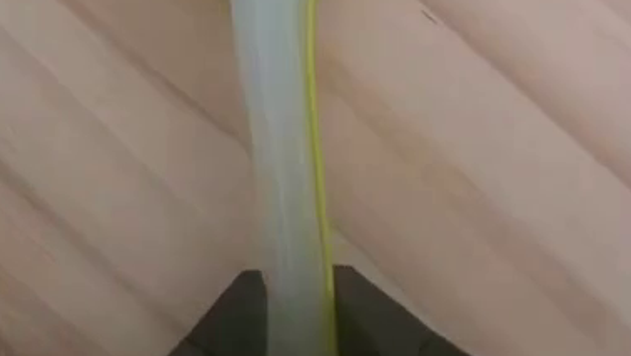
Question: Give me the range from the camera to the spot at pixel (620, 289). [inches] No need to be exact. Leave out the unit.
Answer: 5

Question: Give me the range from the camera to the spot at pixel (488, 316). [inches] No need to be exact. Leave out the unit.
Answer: 5

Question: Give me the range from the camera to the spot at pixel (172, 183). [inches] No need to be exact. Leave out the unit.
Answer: 4

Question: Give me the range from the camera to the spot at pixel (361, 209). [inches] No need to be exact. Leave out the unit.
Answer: 5

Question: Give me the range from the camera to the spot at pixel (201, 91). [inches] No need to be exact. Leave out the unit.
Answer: 5

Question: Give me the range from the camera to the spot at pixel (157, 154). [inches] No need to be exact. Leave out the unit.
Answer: 4

